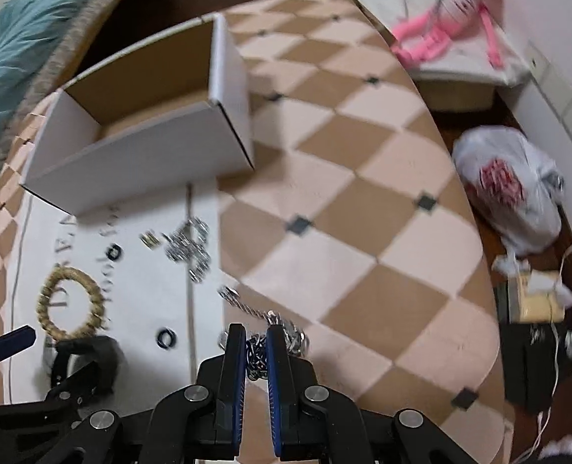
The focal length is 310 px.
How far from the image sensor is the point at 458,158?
57.8cm

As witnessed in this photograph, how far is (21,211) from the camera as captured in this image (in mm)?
264

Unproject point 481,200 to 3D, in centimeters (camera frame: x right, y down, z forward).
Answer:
(38.9, -6.9, 51.6)

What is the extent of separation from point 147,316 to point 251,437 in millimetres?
105

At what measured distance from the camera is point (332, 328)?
16.2cm

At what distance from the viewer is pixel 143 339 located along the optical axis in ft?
0.588

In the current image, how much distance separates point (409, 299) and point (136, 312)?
176 mm

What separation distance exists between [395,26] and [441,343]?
2.535 ft

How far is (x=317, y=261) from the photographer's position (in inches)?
7.04

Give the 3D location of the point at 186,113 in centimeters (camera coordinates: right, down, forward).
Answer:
(-5.3, -6.6, 15.3)

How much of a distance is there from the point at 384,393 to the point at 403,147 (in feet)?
0.513

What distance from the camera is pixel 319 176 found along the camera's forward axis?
200 millimetres

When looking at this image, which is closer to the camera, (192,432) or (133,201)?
(192,432)

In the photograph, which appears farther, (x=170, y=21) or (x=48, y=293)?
(x=170, y=21)

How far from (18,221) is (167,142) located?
26.1 centimetres

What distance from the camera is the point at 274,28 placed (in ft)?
0.937

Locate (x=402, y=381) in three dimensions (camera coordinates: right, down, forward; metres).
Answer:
(0.065, 0.079, 0.143)

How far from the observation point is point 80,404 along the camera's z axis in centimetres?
13.2

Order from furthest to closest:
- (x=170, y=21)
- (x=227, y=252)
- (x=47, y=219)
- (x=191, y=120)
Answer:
1. (x=170, y=21)
2. (x=47, y=219)
3. (x=227, y=252)
4. (x=191, y=120)

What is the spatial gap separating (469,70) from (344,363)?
688 mm

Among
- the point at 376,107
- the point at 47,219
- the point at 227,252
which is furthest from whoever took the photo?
the point at 47,219

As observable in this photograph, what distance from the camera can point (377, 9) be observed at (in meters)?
0.653

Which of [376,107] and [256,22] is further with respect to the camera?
[256,22]
